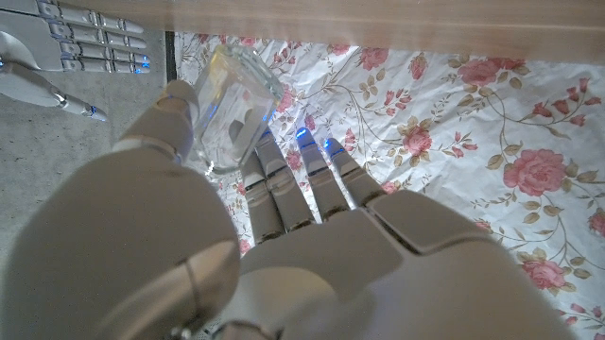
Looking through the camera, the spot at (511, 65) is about 389 millimeters away.
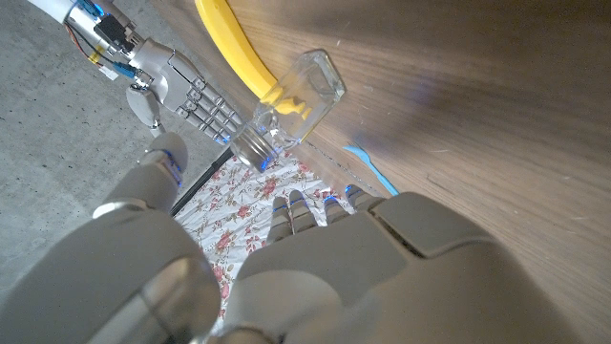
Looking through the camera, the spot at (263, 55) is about 261 millimeters away.
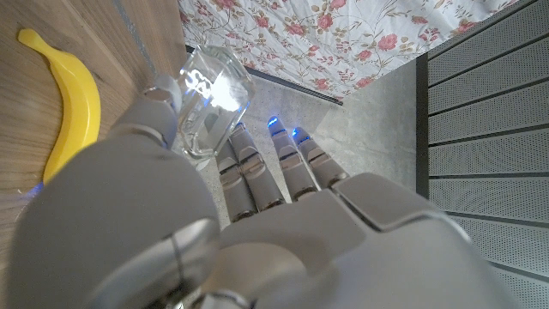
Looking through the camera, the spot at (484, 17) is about 506 millimeters away.
